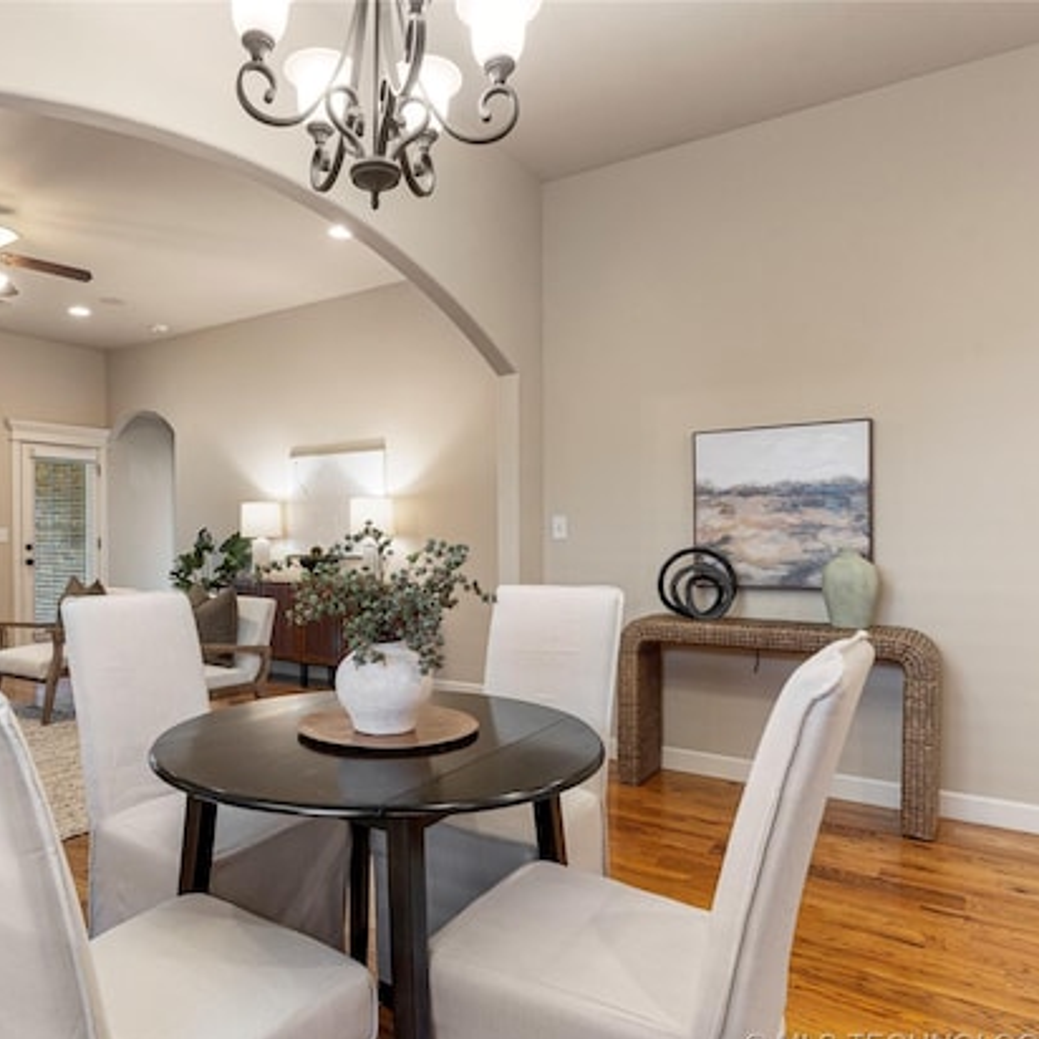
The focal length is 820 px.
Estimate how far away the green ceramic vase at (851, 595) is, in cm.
325.0
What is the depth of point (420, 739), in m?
1.746
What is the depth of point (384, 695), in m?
1.738
